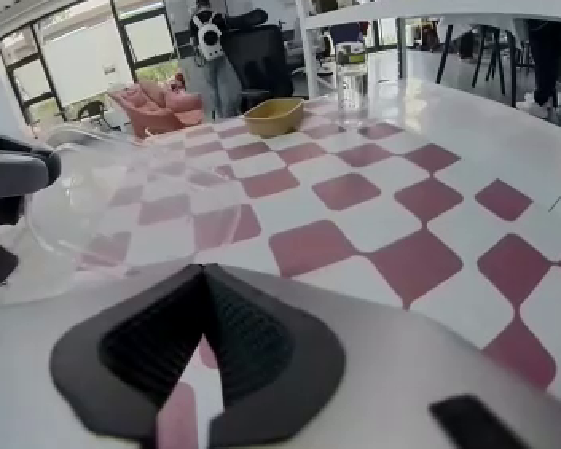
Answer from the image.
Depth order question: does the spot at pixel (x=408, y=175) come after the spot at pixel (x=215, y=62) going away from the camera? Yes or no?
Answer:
No.
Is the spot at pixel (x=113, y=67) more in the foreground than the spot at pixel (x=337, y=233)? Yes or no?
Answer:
No.
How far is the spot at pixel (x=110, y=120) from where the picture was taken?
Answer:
That's 10.2 feet.
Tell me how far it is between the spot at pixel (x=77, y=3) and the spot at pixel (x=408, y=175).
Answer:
Best guess: 16.5 feet.
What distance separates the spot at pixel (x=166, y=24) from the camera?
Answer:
I'd say 8.9 feet.
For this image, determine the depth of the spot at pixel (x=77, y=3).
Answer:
That's 6.1 feet.
